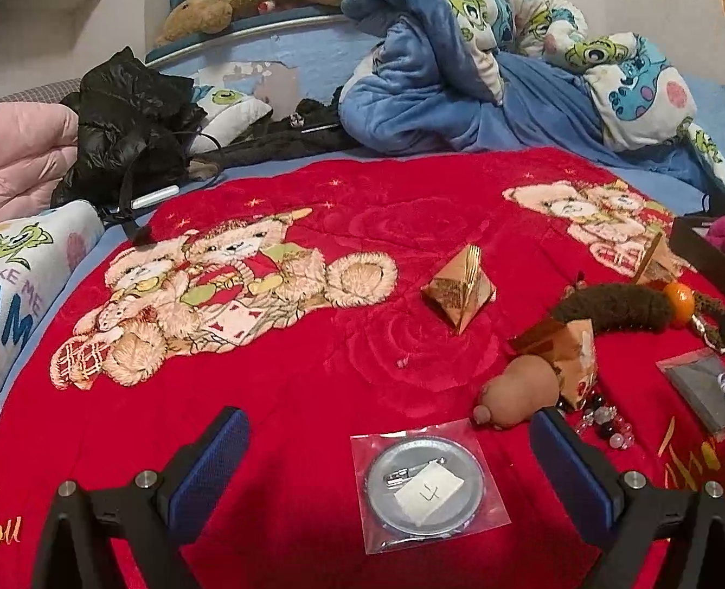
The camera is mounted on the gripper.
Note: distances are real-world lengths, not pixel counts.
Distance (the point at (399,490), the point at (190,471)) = 90mm
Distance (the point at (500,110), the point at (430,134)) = 204mm
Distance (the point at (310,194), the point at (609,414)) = 465mm
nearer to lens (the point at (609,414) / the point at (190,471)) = the point at (190,471)
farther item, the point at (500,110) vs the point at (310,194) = the point at (500,110)
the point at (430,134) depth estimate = 689mm
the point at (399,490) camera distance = 124mm
